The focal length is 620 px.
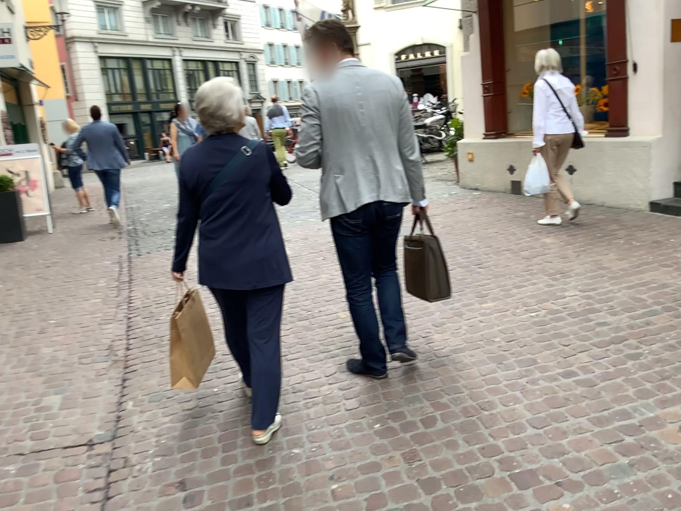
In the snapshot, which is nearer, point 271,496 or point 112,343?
point 271,496

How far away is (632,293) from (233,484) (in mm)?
2724

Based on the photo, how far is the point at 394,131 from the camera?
9.73ft

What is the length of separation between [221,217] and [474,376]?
4.88 ft

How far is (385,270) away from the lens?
318 centimetres

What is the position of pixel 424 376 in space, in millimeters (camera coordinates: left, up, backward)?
(-434, -623, -3228)

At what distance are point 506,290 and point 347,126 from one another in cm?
199

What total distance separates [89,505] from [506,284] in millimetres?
2978

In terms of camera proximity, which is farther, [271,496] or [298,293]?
[298,293]

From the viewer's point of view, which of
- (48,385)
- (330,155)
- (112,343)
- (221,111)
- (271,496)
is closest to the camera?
(271,496)

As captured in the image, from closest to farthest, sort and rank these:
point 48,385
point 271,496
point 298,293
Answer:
point 271,496 → point 48,385 → point 298,293

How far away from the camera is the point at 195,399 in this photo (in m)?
3.37

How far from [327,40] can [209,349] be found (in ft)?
5.22

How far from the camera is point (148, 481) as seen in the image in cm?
265

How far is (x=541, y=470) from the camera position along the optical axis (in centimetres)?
233

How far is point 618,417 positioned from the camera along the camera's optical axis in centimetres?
259

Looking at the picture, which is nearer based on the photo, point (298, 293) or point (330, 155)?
point (330, 155)

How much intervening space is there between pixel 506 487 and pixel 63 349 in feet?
10.6

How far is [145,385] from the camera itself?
363 centimetres

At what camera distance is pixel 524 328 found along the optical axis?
361 centimetres

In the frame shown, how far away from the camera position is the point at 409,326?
3.91 meters

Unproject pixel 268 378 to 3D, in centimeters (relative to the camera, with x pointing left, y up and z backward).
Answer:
(33, -57, -291)

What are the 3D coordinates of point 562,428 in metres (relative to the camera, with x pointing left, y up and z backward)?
(-0.92, -0.72, -2.57)
